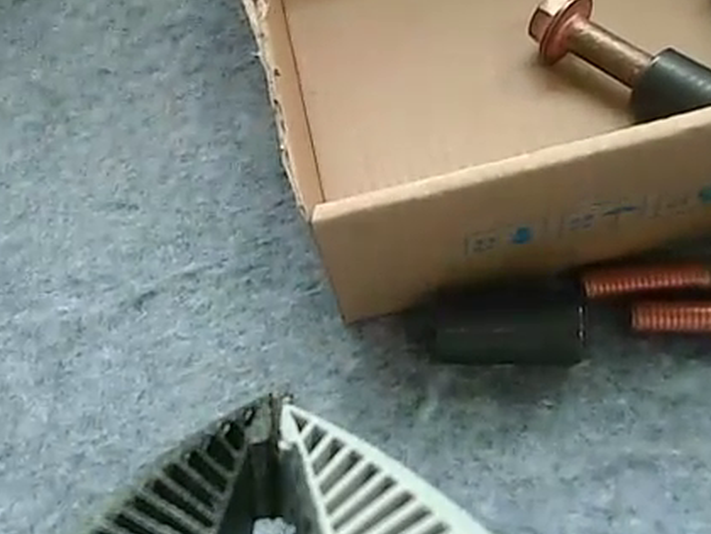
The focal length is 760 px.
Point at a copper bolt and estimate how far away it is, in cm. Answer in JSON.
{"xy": [562, 27], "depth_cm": 21.8}
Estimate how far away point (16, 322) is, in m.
0.23
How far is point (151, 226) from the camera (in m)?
0.23
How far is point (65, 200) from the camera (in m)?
0.25
